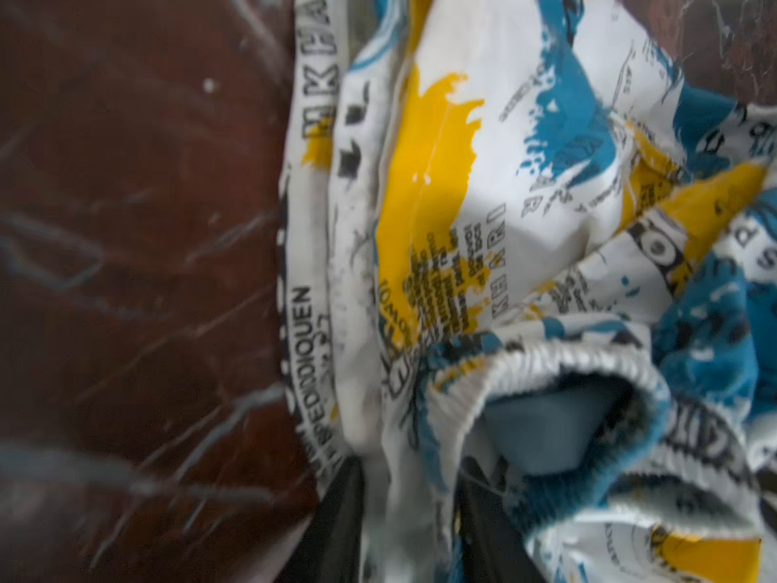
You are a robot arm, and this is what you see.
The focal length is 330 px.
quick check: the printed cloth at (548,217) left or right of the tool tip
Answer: right
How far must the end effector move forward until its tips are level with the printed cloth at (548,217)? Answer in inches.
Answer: 2.0 inches
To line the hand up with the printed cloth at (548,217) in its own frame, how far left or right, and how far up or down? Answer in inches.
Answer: 1.9 inches right; 2.3 inches up
